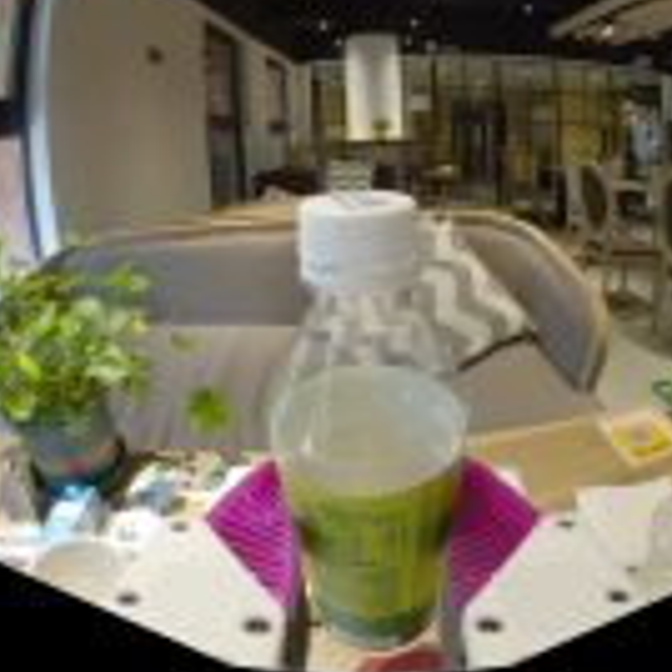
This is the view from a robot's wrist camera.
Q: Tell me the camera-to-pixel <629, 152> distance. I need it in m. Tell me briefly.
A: Approximately 4.93 m.
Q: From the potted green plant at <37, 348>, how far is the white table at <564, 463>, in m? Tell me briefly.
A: 0.57 m
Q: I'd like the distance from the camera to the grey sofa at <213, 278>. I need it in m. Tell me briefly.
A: Estimated at 1.39 m.
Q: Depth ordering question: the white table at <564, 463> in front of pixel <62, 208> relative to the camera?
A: Yes.
